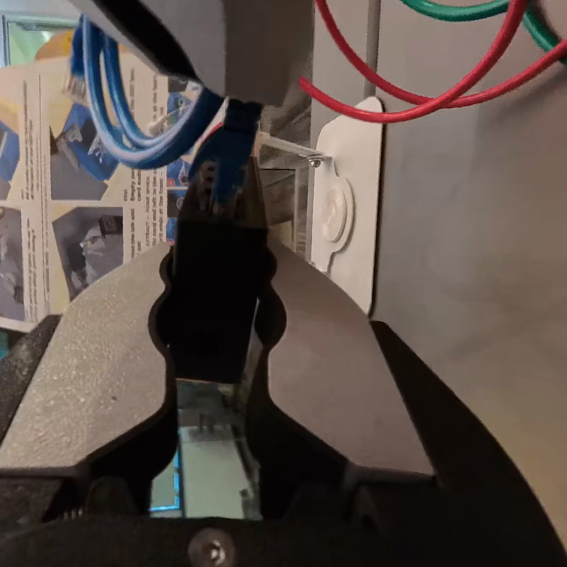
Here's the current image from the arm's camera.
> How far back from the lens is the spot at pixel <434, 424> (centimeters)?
8 centimeters.
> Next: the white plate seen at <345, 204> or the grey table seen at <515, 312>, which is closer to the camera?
The grey table is closer to the camera.
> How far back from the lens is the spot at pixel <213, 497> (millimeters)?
It's about 4125 millimeters away.
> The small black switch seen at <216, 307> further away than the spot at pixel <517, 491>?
Yes.
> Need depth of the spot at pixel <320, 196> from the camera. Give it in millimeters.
Roughly 522 millimeters.
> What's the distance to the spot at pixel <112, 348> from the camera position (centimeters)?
8 centimeters from the camera.
